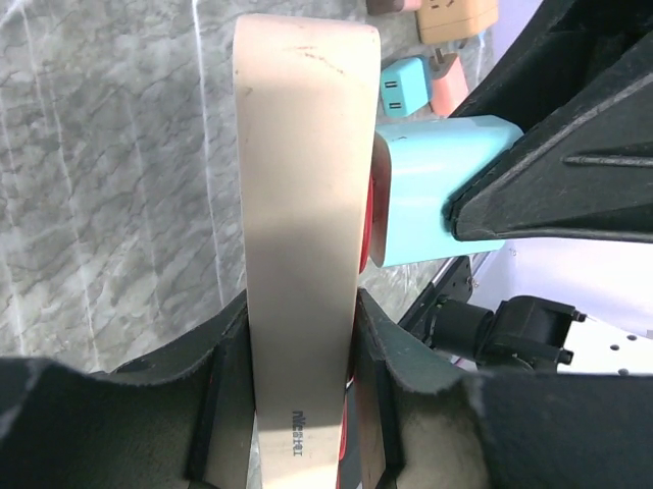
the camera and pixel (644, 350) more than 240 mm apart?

Yes

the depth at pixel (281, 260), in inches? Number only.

3.6

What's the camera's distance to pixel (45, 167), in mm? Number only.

176

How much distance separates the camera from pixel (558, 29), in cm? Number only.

12.6

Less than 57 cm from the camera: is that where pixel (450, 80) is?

Yes

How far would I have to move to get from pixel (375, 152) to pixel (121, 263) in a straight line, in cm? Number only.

15.8

